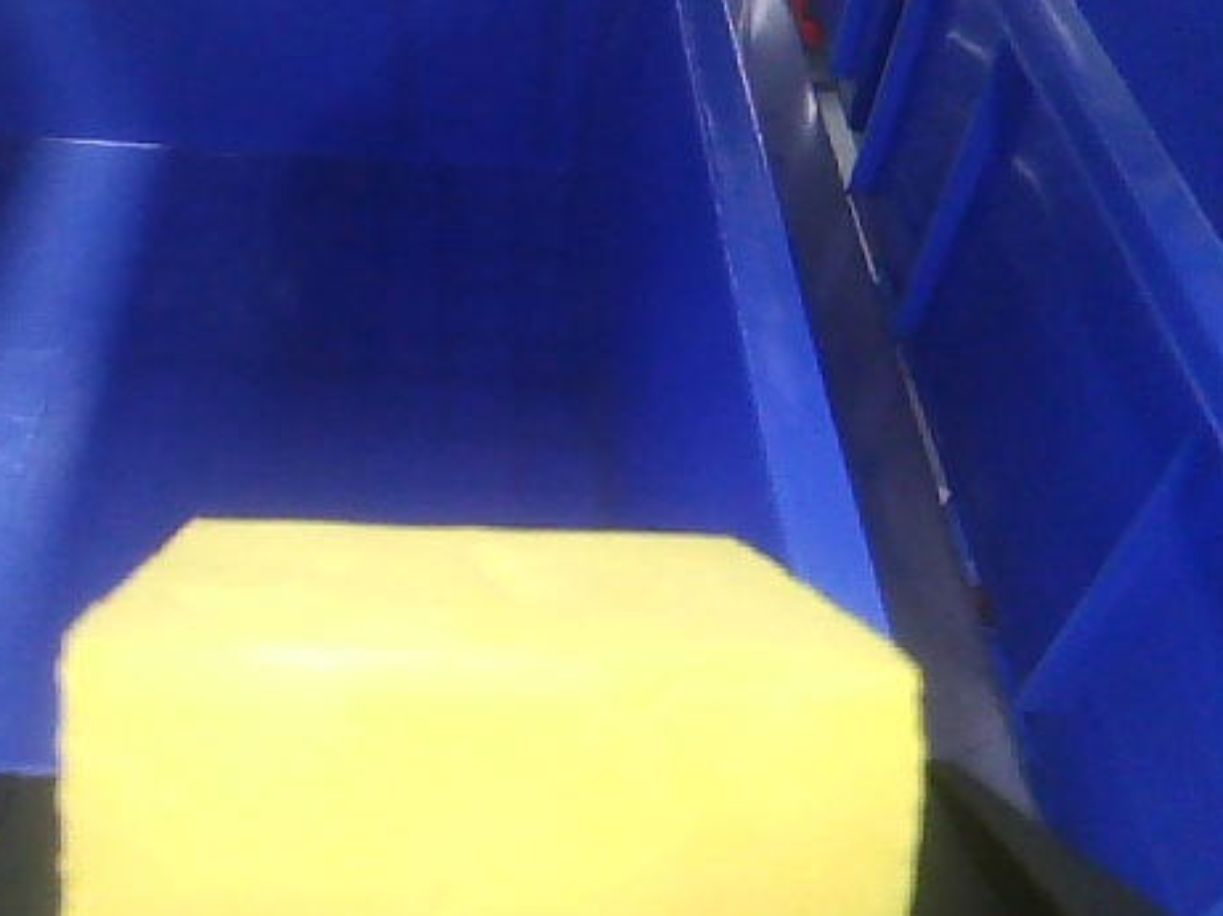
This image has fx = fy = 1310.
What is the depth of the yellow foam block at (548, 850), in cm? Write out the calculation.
True size ≈ 5.0 cm
Edges: (62, 850), (916, 850)
Size in the image = 916 - 62 = 854 px
Distance from the camera = focal length * true size / size in the image = 1310 * 5.0 / 854 = 7.7 cm
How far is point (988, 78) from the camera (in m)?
0.457
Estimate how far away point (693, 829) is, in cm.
7.6
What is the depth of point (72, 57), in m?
0.577
